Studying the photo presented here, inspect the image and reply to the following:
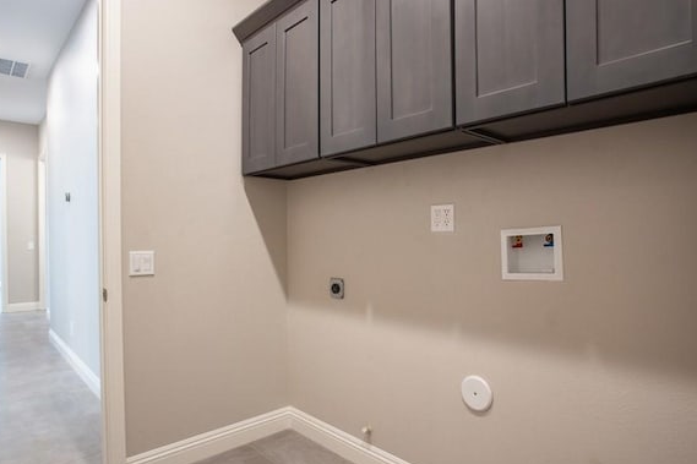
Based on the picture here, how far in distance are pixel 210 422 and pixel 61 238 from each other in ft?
10.0

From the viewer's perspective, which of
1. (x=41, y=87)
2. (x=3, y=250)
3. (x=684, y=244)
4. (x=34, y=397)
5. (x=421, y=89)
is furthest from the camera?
(x=3, y=250)

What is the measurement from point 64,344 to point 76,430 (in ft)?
6.53

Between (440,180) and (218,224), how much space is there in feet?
3.91

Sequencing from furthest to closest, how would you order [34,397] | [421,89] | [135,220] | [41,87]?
[41,87], [34,397], [135,220], [421,89]

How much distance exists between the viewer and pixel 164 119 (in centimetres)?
209

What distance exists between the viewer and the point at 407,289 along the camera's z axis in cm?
192

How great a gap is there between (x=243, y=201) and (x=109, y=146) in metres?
0.70

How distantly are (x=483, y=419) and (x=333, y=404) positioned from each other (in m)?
0.89

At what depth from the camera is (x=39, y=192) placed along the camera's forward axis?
644cm

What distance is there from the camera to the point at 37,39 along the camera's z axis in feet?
12.6

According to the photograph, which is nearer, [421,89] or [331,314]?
[421,89]

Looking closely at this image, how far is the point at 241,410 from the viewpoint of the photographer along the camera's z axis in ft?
7.62

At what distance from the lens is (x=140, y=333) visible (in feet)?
6.51

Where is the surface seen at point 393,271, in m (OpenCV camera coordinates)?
(0.21, 0.18, 1.98)

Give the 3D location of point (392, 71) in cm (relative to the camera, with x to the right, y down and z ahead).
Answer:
(16, -59, 158)

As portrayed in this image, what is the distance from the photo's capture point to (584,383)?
1.39 m

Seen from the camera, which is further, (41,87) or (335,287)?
(41,87)

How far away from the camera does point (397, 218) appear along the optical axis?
1.96m

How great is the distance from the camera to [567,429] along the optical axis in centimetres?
143

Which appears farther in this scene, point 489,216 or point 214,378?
point 214,378

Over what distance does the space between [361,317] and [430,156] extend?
33.9 inches

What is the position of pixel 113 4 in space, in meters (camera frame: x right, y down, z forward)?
(-1.08, -1.05, 1.96)
